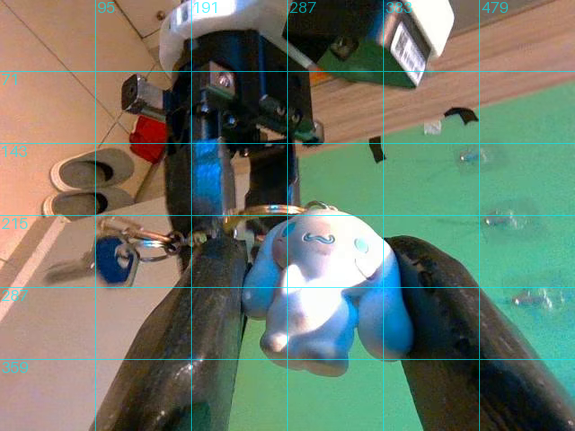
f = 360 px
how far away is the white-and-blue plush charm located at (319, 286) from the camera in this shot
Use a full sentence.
In this image, the depth of the white-and-blue plush charm located at (319, 286) is roughly 7.8 centimeters.
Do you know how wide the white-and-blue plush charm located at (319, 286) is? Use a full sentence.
The white-and-blue plush charm located at (319, 286) has a width of 3.8 centimeters.
